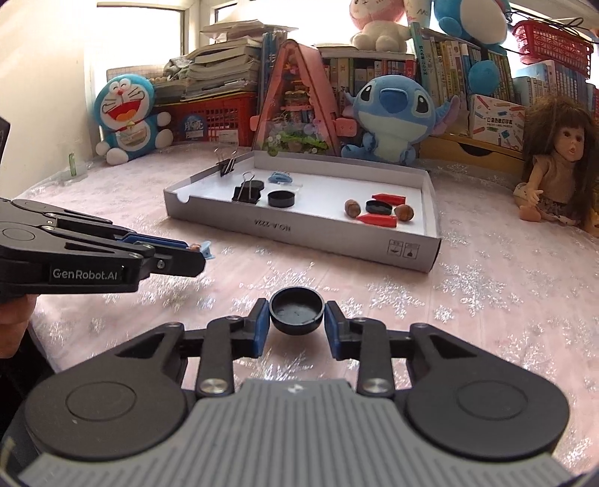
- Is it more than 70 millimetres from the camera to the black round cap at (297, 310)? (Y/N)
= Y
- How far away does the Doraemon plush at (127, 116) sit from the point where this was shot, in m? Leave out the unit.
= 0.567
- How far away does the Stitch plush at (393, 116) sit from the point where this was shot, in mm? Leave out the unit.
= 402
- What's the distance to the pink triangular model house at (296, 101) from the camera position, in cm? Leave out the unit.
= 47.9
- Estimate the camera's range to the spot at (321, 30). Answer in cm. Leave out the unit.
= 61.9
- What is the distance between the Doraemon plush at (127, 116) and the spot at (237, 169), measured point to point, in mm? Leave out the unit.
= 408
